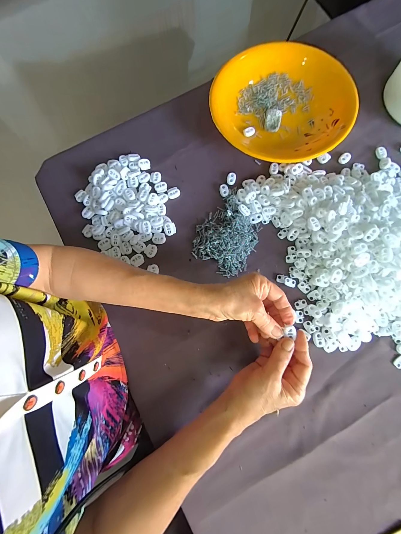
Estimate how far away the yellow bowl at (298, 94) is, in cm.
39.7
